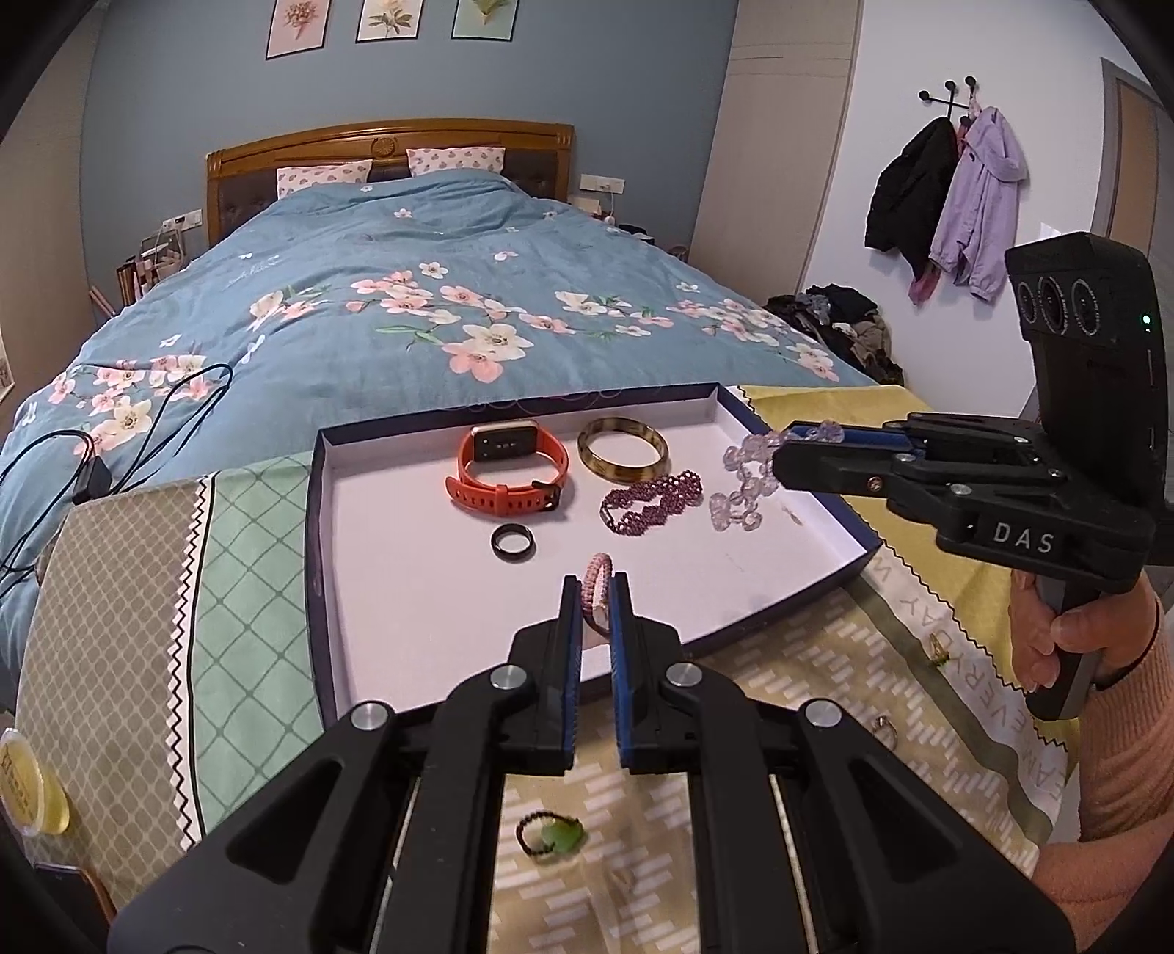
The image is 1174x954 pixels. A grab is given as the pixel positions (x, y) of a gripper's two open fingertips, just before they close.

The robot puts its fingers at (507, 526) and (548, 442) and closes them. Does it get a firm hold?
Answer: Yes

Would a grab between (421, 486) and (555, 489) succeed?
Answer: No

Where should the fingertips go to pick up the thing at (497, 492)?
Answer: [[442, 472], [583, 478]]

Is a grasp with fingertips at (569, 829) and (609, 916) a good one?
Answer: No

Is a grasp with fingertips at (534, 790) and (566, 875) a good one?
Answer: Yes

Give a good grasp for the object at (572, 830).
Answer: [[533, 787], [567, 877]]

